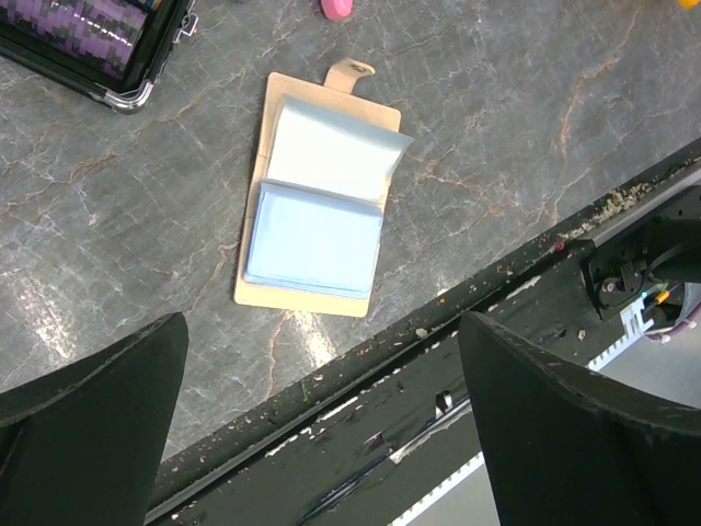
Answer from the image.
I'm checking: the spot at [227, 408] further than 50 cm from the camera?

No.

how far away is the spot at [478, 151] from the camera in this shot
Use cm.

About 40 cm from the camera.

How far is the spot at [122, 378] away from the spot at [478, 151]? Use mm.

~363 mm

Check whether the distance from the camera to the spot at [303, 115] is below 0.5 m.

Yes.

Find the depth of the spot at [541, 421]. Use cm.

Maybe 9 cm.

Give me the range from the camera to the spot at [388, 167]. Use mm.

The depth is 344 mm.

